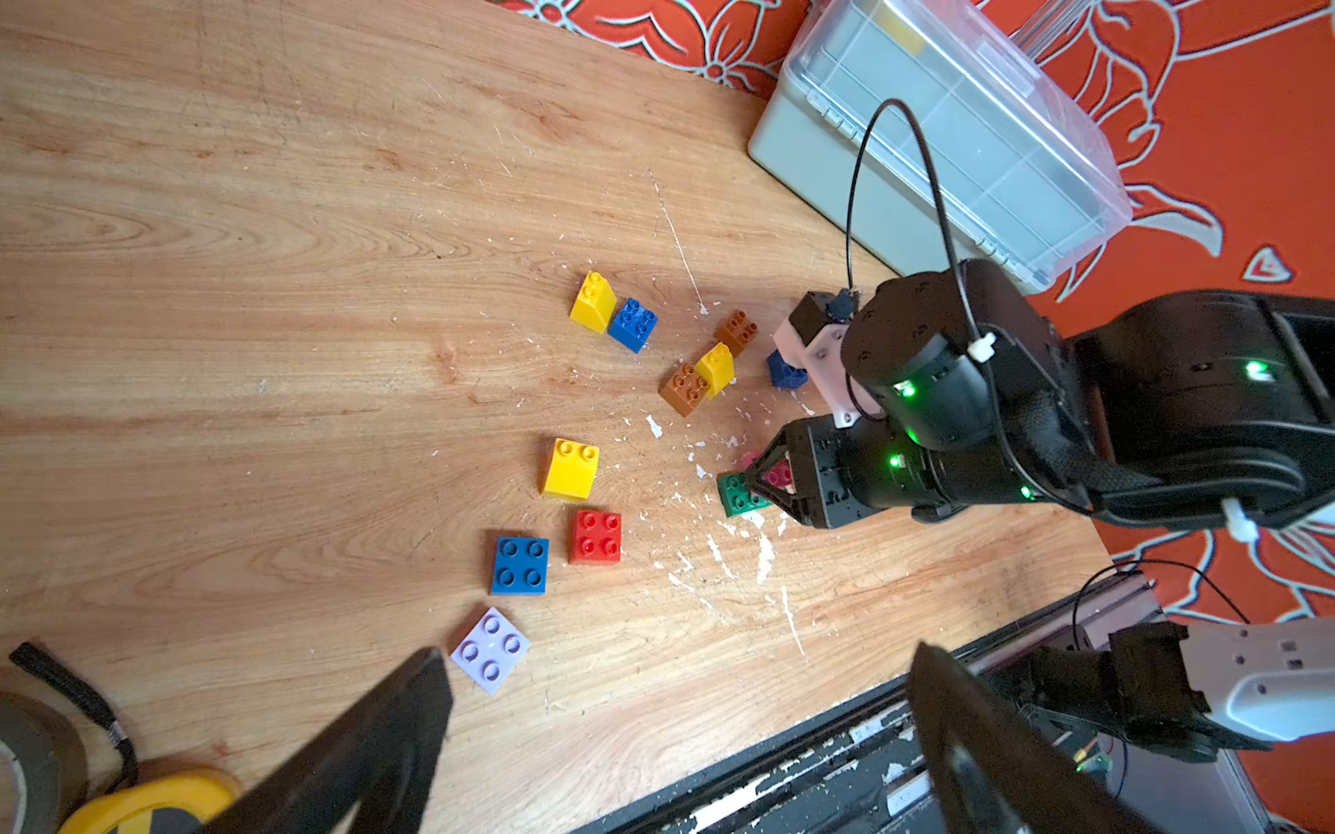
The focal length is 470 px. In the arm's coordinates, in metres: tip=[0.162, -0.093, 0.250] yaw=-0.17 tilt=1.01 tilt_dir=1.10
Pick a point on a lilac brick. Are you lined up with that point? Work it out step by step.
Lilac brick: pixel (491, 650)
Where the gripper would land, going straight down: (514, 664)
Offset right in the picture ~ -0.014 m
Offset up in the picture ~ 0.006 m
Picture right, in the arm's axes = (cos(yaw), sin(yaw)) = (cos(-0.17), sin(-0.17)) = (0.986, -0.169)
Picture up, in the arm's axes = (-sin(yaw), cos(yaw)) = (0.169, 0.986)
Move = offset right * picture right + offset up * picture up = -0.014 * (0.986, -0.169) + 0.006 * (0.169, 0.986) = (-0.013, 0.008) m
Target = tip + move = (0.162, -0.093) + (-0.013, 0.008) = (0.149, -0.085) m
Length of the move = sqrt((-0.013)**2 + 0.008**2) = 0.015 m
Lined up (within 0.02 m)? 0.015 < 0.02, so yes
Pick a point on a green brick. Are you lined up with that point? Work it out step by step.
Green brick: pixel (734, 497)
Where the gripper would land, going straight down: (514, 664)
Offset right in the picture ~ 0.164 m
Offset up in the picture ~ 0.115 m
Picture right, in the arm's axes = (cos(yaw), sin(yaw)) = (cos(-0.17), sin(-0.17)) = (0.986, -0.169)
Picture up, in the arm's axes = (-sin(yaw), cos(yaw)) = (0.169, 0.986)
Move = offset right * picture right + offset up * picture up = 0.164 * (0.986, -0.169) + 0.115 * (0.169, 0.986) = (0.181, 0.086) m
Target = tip + move = (0.162, -0.093) + (0.181, 0.086) = (0.343, -0.007) m
Length of the move = sqrt(0.181**2 + 0.086**2) = 0.200 m
Lined up (within 0.02 m)? 0.200 >= 0.02, so no
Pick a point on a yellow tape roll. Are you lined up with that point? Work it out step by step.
Yellow tape roll: pixel (144, 800)
Where the gripper would land, going straight down: (514, 664)
Offset right in the picture ~ -0.143 m
Offset up in the picture ~ -0.047 m
Picture right, in the arm's axes = (cos(yaw), sin(yaw)) = (cos(-0.17), sin(-0.17)) = (0.986, -0.169)
Picture up, in the arm's axes = (-sin(yaw), cos(yaw)) = (0.169, 0.986)
Move = offset right * picture right + offset up * picture up = -0.143 * (0.986, -0.169) + (-0.047) * (0.169, 0.986) = (-0.149, -0.022) m
Target = tip + move = (0.162, -0.093) + (-0.149, -0.022) = (0.013, -0.115) m
Length of the move = sqrt((-0.149)**2 + (-0.022)**2) = 0.151 m
Lined up (within 0.02 m)? 0.151 >= 0.02, so no
